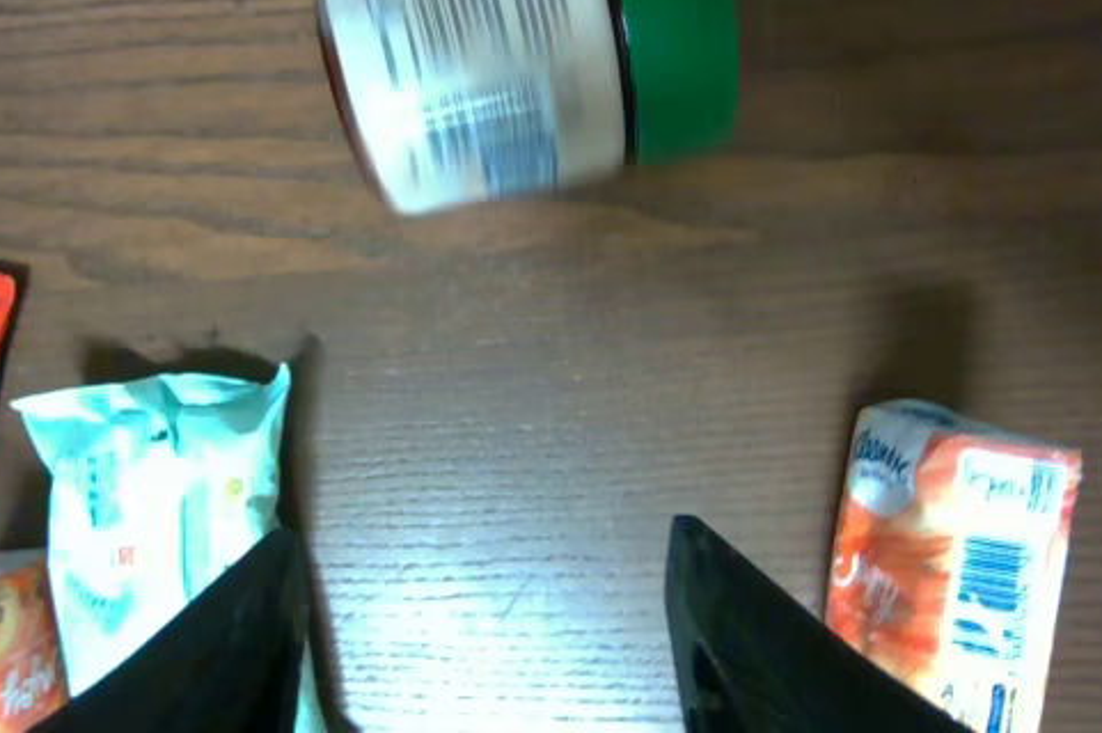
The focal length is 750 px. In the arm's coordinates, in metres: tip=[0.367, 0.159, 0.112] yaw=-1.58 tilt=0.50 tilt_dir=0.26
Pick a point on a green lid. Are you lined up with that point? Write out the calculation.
Green lid: pixel (672, 95)
Spot straight below the gripper: (530, 459)
Gap right in the picture ≈ 0.033 m
Gap up in the picture ≈ 0.085 m
Picture right, in the arm's axes = (cos(yaw), sin(yaw)) = (cos(-1.58), sin(-1.58)) = (-0.009, -1.000)
Picture up, in the arm's axes = (-sin(yaw), cos(yaw)) = (1.000, -0.009)
Move = gap right × picture right + gap up × picture up = 0.033 × (-0.009, -1.000) + 0.085 × (1.000, -0.009) = (0.085, -0.034) m
Target = tip + move = (0.367, 0.159) + (0.085, -0.034) = (0.452, 0.125) m
Length of the move = √(0.085² + (-0.034)²) = 0.092 m
Lined up (within 0.02 m)? 0.092 ≥ 0.02, so no
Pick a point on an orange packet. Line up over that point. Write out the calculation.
Orange packet: pixel (963, 489)
Spot straight below the gripper: (530, 459)
Gap right in the picture ≈ 0.092 m
Gap up in the picture ≈ 0.003 m
Picture right, in the arm's axes = (cos(yaw), sin(yaw)) = (cos(-1.58), sin(-1.58)) = (-0.009, -1.000)
Picture up, in the arm's axes = (-sin(yaw), cos(yaw)) = (1.000, -0.009)
Move = gap right × picture right + gap up × picture up = 0.092 × (-0.009, -1.000) + 0.003 × (1.000, -0.009) = (0.002, -0.092) m
Target = tip + move = (0.367, 0.159) + (0.002, -0.092) = (0.369, 0.067) m
Length of the move = √(0.002² + (-0.092)²) = 0.092 m
Lined up before moving (within 0.02 m)? 0.092 ≥ 0.02, so no
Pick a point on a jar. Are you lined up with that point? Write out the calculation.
Jar: pixel (530, 24)
Spot straight below the gripper: (530, 459)
Gap right in the picture ≈ 0.004 m
Gap up in the picture ≈ 0.096 m
Picture right, in the arm's axes = (cos(yaw), sin(yaw)) = (cos(-1.58), sin(-1.58)) = (-0.009, -1.000)
Picture up, in the arm's axes = (-sin(yaw), cos(yaw)) = (1.000, -0.009)
Move = gap right × picture right + gap up × picture up = 0.004 × (-0.009, -1.000) + 0.096 × (1.000, -0.009) = (0.096, -0.005) m
Target = tip + move = (0.367, 0.159) + (0.096, -0.005) = (0.463, 0.154) m
Length of the move = √(0.096² + (-0.005)²) = 0.096 m
Lined up (within 0.02 m)? 0.096 ≥ 0.02, so no
